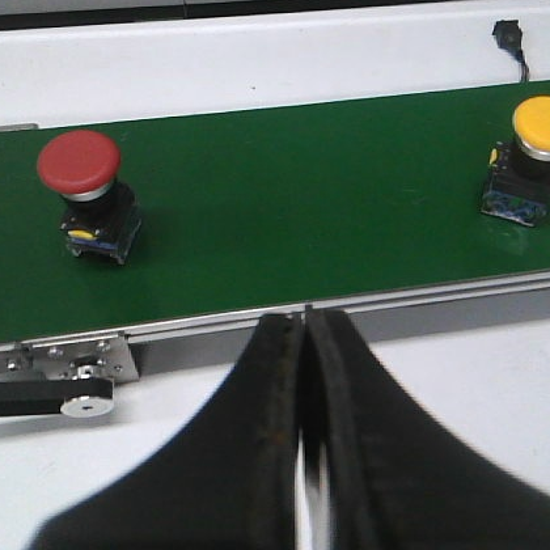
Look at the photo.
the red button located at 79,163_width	3.8 cm
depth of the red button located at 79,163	31.3 cm
